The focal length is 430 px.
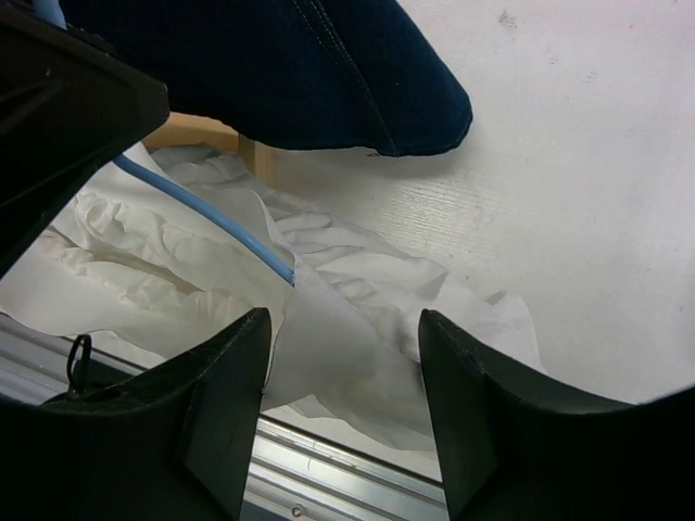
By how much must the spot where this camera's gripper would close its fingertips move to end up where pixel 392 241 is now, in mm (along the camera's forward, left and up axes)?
(272, -49, 36)

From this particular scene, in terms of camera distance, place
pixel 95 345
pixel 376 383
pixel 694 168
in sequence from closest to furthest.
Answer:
pixel 376 383
pixel 694 168
pixel 95 345

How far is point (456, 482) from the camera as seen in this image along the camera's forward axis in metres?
0.097

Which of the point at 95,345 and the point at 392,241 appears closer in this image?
the point at 392,241

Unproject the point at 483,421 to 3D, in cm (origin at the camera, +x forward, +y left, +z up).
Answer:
(7.6, -2.5, -2.9)

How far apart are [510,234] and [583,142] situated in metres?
0.106

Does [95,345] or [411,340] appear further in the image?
[95,345]

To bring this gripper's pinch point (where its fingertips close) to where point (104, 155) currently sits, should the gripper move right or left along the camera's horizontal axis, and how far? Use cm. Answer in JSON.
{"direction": "left", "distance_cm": 5.8}

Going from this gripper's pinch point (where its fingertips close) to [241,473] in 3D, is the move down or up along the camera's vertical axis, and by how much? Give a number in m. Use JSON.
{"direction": "down", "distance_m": 0.038}

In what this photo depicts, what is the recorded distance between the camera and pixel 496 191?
0.404m

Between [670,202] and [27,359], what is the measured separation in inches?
27.39

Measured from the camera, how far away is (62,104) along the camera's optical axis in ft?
0.304

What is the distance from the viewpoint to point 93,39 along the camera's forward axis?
111 millimetres

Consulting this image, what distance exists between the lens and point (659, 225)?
37.6cm

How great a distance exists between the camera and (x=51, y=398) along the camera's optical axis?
484 millimetres

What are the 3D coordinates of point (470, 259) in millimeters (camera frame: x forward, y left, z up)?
(408, -120, -1)

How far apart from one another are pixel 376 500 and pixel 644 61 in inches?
19.06

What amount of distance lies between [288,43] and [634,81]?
34.7 cm

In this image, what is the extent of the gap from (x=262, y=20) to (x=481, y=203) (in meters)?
0.283

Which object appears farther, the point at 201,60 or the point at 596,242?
the point at 596,242

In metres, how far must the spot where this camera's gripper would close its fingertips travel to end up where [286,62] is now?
0.134

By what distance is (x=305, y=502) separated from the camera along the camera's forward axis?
436 mm

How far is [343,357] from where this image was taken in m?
0.143

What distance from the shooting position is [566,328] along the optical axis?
39.0 cm

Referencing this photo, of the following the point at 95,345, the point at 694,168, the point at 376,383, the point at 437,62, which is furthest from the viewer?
the point at 95,345

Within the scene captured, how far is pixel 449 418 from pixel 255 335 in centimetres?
6.0

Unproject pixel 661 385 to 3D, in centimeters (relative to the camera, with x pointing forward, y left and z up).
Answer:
(37.5, -28.1, -11.2)
